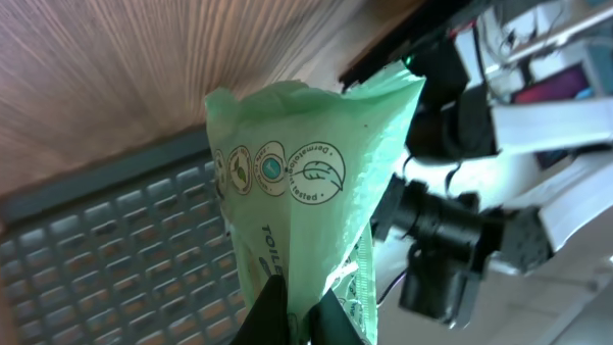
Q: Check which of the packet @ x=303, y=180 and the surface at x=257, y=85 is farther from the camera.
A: the surface at x=257, y=85
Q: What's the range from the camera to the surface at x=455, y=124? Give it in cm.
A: 33.8 centimetres
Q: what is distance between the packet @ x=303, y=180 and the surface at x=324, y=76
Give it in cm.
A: 37.9 centimetres
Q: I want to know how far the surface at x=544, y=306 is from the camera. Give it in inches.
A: 115.0 inches
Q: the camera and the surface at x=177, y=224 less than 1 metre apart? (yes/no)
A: yes
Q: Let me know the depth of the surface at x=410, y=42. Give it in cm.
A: 35.0 centimetres
